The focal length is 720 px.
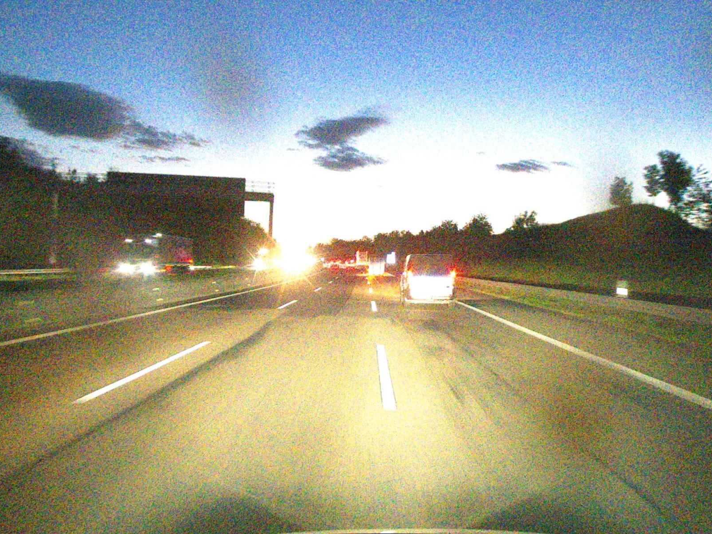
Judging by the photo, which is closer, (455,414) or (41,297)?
(455,414)

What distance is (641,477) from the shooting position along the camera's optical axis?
5333 millimetres

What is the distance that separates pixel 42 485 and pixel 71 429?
5.96ft

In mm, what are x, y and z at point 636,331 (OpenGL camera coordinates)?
(7106, -1563, -17985)

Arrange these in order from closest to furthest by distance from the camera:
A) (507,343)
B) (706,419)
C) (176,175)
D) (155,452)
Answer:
1. (155,452)
2. (706,419)
3. (507,343)
4. (176,175)

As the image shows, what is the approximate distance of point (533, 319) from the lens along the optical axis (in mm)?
21804

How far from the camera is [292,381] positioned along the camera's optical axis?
31.8ft

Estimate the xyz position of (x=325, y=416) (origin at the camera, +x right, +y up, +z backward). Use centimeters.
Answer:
(-31, -149, -750)

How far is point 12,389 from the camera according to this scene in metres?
9.07

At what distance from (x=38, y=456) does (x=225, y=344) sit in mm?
8404

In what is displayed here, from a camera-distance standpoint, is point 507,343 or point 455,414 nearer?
point 455,414

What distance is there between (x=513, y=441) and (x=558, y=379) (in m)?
3.79

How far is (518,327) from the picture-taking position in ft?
62.3

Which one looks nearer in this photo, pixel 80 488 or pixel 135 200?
pixel 80 488

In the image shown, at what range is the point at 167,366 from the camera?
11.1 metres

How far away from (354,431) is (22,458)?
2837 millimetres

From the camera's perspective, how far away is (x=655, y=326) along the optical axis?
1880cm

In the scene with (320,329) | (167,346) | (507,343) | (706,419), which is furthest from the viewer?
(320,329)

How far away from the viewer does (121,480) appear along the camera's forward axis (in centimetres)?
517

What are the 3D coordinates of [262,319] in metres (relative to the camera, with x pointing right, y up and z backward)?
(-2.65, -1.42, -20.62)

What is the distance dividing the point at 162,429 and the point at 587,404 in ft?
15.4

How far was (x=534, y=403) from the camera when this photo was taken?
821 centimetres

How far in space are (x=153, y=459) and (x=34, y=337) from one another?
10.6m
